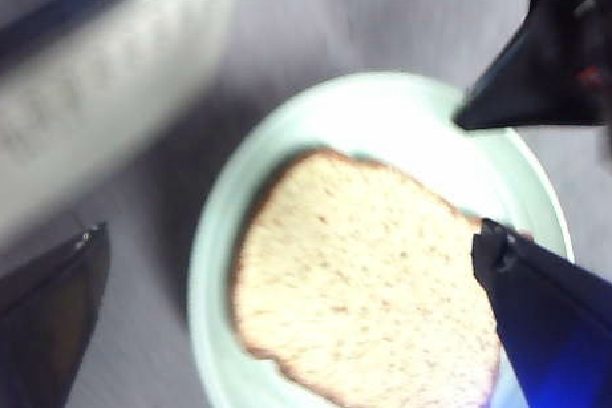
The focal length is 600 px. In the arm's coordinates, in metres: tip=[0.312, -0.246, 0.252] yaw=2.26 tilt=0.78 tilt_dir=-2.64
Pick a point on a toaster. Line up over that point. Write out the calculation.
Toaster: at (32, 40)
Where the gripper would land: (221, 328)
Offset right in the picture ~ -0.078 m
Offset up in the picture ~ 0.076 m
Picture right, in the arm's axes = (cos(yaw), sin(yaw)) = (cos(2.26), sin(2.26)) = (-0.636, 0.772)
Picture up, in the arm's axes = (-sin(yaw), cos(yaw)) = (-0.772, -0.636)
Move = offset right * picture right + offset up * picture up = -0.078 * (-0.636, 0.772) + 0.076 * (-0.772, -0.636) = (-0.009, -0.109) m
Goal = tip + move = (0.312, -0.246) + (-0.009, -0.109) = (0.303, -0.355) m
Length of the move = sqrt((-0.009)**2 + (-0.109)**2) = 0.109 m
Lined up before the move (within 0.02 m)? 0.109 >= 0.02, so no
